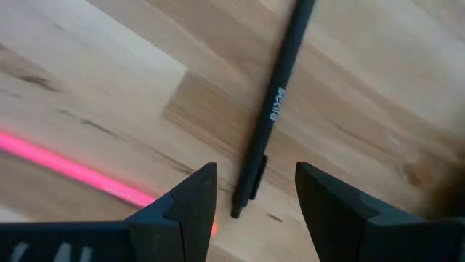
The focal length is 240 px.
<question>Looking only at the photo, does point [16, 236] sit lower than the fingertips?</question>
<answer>Yes.</answer>
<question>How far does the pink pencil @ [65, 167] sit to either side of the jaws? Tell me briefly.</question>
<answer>Approximately 11.3 centimeters left.</answer>
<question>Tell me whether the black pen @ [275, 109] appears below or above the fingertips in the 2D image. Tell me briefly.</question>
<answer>The black pen @ [275, 109] appears above the fingertips in the 2D image.</answer>
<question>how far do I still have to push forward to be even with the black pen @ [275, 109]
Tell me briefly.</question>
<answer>Looks like 3.2 centimeters.</answer>
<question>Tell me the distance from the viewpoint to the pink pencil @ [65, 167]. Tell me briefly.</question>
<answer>Its depth is about 13.9 centimeters.</answer>
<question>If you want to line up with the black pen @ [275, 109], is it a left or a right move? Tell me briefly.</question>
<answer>Right!</answer>
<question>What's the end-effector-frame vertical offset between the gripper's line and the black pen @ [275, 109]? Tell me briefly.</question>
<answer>Shift 2.1 centimeters up to line up.</answer>
